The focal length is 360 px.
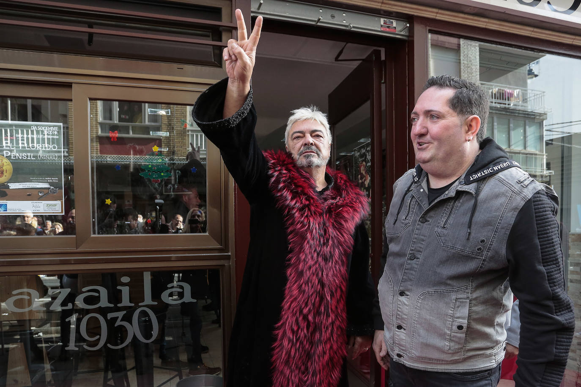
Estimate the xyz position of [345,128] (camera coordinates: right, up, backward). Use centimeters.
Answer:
(60, 71, -396)

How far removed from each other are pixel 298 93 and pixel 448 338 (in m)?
4.34

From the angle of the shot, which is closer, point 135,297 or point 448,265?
point 448,265

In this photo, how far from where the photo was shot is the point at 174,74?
231cm

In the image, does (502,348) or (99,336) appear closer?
(502,348)

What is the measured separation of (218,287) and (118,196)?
872 mm

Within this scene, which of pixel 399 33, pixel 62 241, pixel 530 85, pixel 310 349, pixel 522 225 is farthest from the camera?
pixel 530 85

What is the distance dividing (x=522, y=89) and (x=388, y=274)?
2.59m

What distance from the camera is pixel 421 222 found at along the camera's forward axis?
60.7 inches

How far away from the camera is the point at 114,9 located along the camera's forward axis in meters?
2.12

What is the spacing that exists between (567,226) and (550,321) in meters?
2.75

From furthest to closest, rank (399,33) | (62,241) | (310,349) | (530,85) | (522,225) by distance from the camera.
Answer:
(530,85)
(399,33)
(62,241)
(310,349)
(522,225)

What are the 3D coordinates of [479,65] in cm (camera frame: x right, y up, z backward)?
(156, 106, -299)

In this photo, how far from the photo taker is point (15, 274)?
2.09 m

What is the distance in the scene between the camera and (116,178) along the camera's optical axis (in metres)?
2.32

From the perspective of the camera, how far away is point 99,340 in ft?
7.31

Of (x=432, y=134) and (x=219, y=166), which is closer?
(x=432, y=134)

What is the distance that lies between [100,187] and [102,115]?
456 mm

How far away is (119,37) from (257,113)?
13.0 feet

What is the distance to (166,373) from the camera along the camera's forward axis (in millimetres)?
2359

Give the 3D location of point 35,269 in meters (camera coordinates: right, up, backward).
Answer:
(-1.48, -0.44, -2.11)

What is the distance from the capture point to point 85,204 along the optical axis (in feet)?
7.25

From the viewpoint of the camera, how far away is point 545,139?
3.35m
